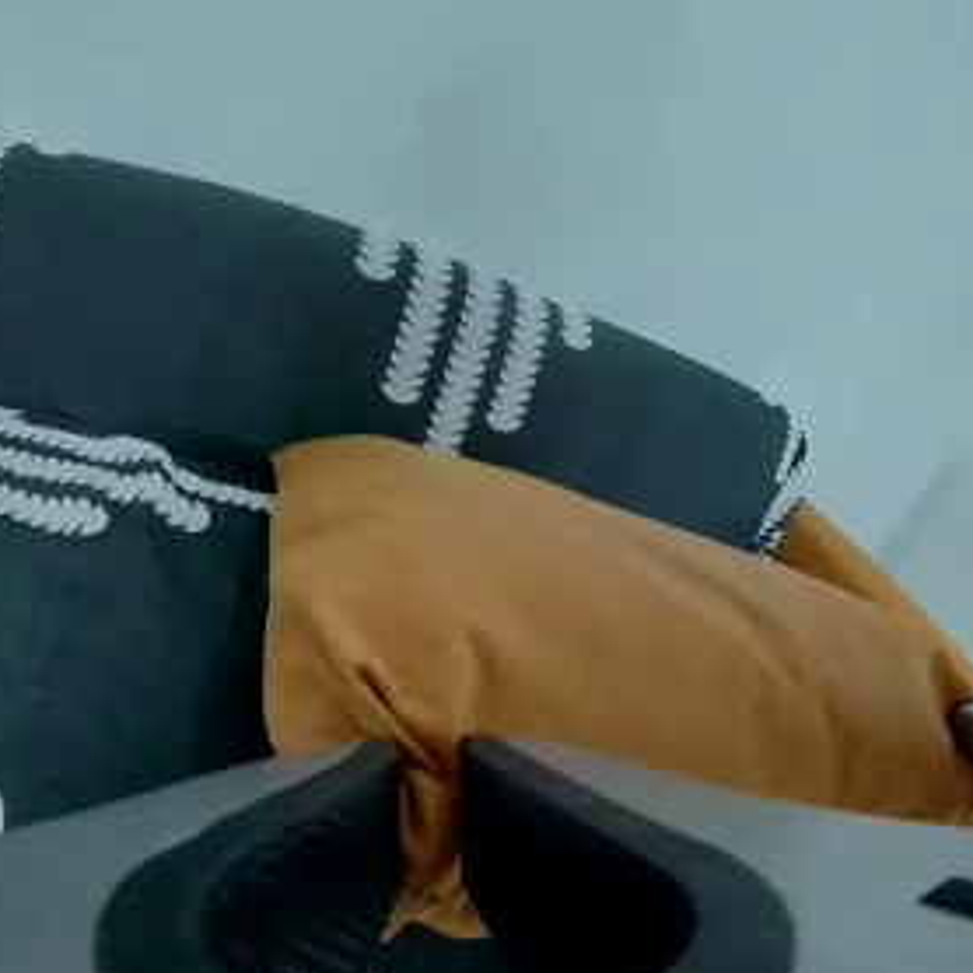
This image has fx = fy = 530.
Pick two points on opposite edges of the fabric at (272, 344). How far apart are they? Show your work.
Actual span ≈ 30.2 cm
Opposite edges: (245, 471), (302, 211)
Span in pixels = sqrt((302 - 245)^2 + (471 - 211)^2) = 266 px
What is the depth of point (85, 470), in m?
0.47
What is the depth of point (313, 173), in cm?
54.6
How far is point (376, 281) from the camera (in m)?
0.57
